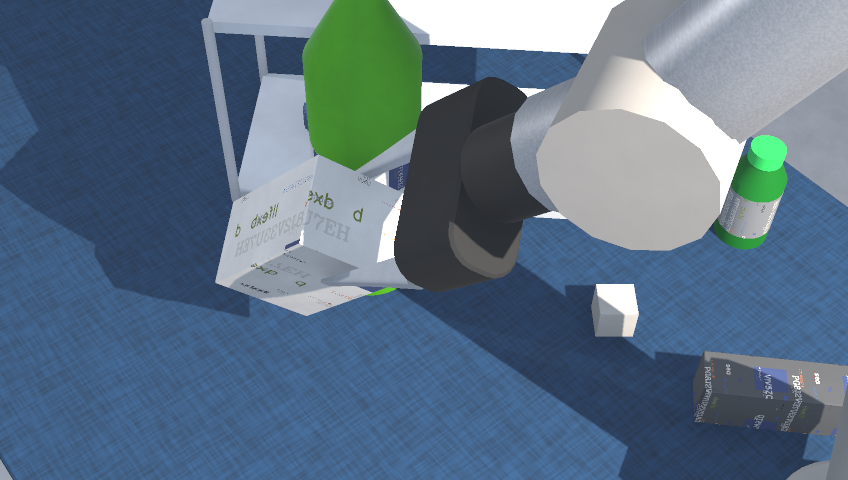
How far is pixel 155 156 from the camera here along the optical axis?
107.4cm

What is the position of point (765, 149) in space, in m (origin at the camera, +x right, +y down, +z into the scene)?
(0.288, -0.076, 0.943)

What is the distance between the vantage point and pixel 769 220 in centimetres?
98.7

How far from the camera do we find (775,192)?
0.955 m

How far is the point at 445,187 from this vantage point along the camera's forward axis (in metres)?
0.648

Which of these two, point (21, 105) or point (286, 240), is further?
point (21, 105)

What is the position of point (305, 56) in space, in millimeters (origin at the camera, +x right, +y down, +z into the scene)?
(-86, -133, 812)

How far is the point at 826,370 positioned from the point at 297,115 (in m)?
0.541

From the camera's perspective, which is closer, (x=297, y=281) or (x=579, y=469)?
(x=297, y=281)

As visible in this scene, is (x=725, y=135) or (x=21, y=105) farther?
(x=21, y=105)

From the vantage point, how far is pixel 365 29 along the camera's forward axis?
77.5cm

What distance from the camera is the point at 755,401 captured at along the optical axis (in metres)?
0.861

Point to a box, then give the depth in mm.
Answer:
(308, 235), 747 mm

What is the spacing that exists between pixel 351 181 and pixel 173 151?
1.171 ft

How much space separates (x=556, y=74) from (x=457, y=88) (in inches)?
4.33

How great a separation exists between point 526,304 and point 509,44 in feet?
0.747

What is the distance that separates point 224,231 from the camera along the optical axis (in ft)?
3.327

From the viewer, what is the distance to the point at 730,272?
992 mm
